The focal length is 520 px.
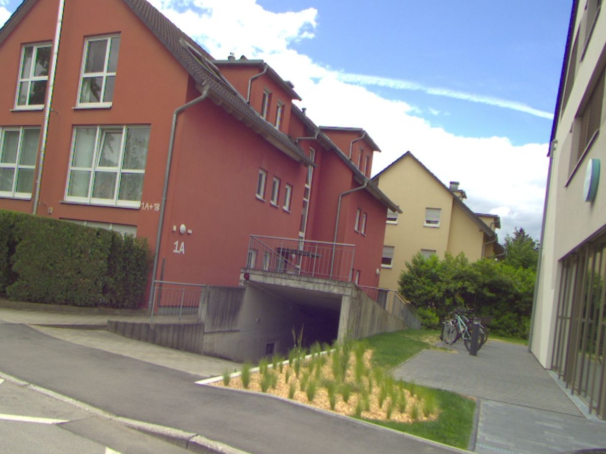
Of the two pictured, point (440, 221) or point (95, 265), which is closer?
point (95, 265)

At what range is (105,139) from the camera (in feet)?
48.4

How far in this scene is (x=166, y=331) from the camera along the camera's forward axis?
11.1 m

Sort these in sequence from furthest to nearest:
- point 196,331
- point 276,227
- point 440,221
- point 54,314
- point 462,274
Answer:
1. point 440,221
2. point 462,274
3. point 276,227
4. point 196,331
5. point 54,314

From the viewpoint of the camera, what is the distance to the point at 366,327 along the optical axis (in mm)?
14928

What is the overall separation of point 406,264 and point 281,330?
18.8 m

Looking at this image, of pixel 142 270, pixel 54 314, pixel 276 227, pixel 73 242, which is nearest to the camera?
pixel 54 314

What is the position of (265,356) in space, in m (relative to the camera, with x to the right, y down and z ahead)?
(-1.17, 3.91, 15.97)

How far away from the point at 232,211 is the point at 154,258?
370cm

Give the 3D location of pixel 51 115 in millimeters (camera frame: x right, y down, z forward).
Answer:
(-7638, -3284, 15210)

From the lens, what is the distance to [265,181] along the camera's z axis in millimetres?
18506

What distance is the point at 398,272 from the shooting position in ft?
113

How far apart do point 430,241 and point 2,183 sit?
25422 mm

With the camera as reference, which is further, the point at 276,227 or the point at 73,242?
the point at 276,227

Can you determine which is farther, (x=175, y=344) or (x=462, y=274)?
(x=462, y=274)

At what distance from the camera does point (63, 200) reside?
1472cm

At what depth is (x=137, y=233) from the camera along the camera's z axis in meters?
13.6

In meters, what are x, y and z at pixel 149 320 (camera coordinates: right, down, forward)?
(-3.72, 2.18, 12.08)

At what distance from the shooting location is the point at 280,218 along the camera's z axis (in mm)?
19746

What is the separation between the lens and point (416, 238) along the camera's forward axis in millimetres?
34346

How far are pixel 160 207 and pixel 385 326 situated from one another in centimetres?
838

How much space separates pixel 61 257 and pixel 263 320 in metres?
6.67

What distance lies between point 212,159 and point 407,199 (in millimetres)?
22035
